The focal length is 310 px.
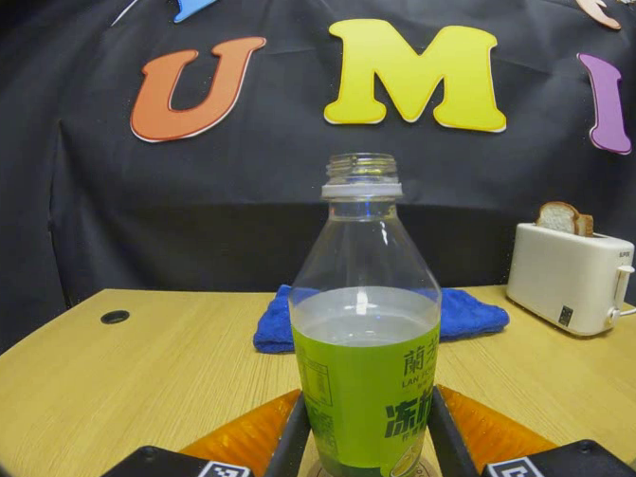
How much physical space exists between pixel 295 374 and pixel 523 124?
0.636m

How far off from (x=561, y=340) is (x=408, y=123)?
0.469 m

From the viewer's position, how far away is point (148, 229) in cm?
54.0

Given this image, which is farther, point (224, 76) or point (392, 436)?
point (224, 76)

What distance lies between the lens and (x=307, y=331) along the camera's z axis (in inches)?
3.98

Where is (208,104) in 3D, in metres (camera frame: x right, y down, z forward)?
(-0.221, -0.298, 0.515)

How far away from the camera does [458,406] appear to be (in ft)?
0.330

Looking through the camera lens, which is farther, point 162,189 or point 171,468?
point 162,189

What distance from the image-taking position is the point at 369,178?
106 mm

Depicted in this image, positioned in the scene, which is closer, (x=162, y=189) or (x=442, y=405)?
(x=442, y=405)

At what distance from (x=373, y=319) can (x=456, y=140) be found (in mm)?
511

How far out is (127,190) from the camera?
53.1cm

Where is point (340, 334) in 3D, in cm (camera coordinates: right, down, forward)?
(0.7, 3.5, 9.4)

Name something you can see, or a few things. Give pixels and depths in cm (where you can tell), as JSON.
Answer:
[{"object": "towel", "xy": [455, 313], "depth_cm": 35.8}, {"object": "toaster", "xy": [570, 278], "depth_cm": 30.5}, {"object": "water bottle", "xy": [365, 339]}]

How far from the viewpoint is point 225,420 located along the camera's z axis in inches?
7.80

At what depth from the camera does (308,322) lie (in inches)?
4.00

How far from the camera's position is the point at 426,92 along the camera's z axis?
0.475m

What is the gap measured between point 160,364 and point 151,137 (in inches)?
19.22
